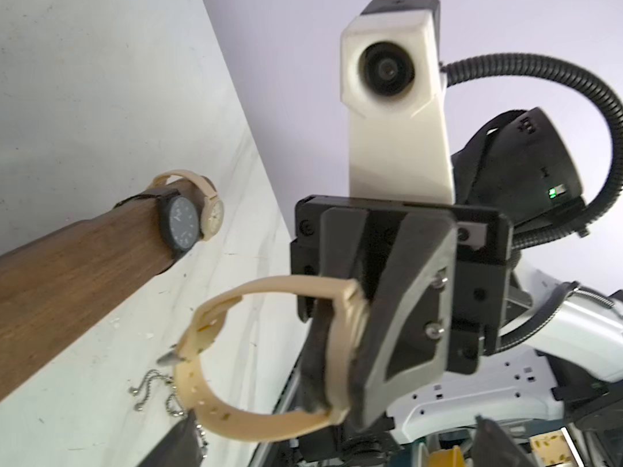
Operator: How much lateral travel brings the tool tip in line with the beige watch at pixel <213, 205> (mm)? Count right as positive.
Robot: -110
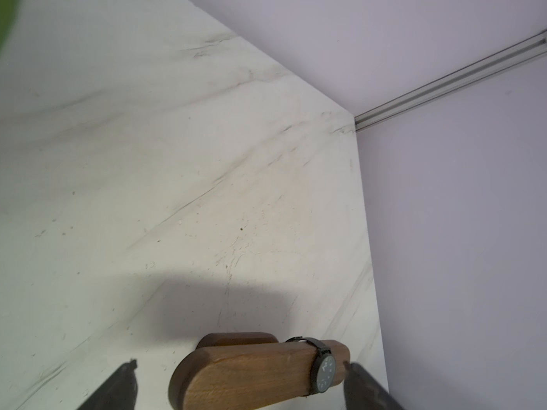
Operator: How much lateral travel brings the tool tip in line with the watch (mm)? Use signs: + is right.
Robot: +89
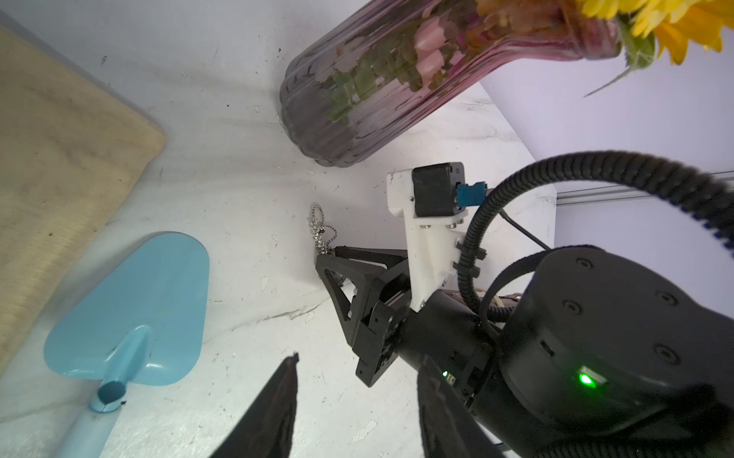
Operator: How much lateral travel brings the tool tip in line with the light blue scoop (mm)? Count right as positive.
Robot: -135
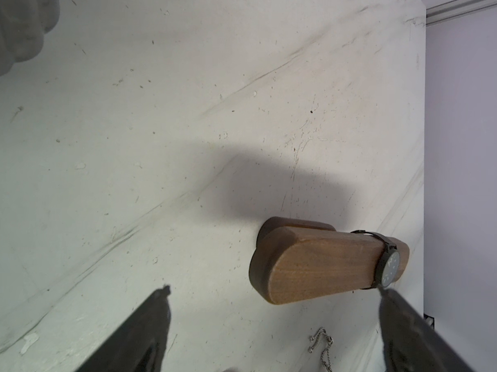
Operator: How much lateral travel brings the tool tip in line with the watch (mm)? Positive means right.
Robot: +115
